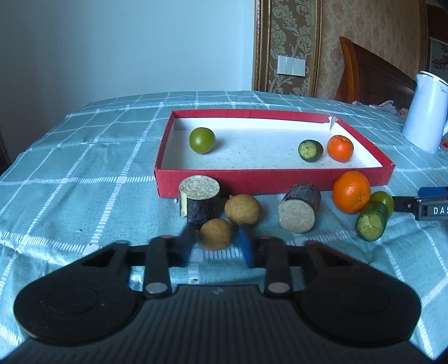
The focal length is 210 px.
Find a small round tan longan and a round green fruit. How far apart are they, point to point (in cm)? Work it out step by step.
Small round tan longan: pixel (216, 233), depth ≈ 14.6 cm
Round green fruit: pixel (202, 140), depth ≈ 25.6 cm
Gap in the image plane ≈ 8.8 cm
Depth gap = 25.6 - 14.6 = 11.0 cm
Total distance = sqrt(gap in the image plane^2 + depth gap^2) = sqrt(8.8^2 + 11.0^2) = 14.1 cm
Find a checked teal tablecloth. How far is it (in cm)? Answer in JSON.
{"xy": [83, 156], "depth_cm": 27.4}
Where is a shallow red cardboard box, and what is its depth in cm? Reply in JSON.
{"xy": [266, 179], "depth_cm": 19.6}
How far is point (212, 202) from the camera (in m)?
0.163
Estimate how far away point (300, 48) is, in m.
0.806
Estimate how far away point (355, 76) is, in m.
0.914
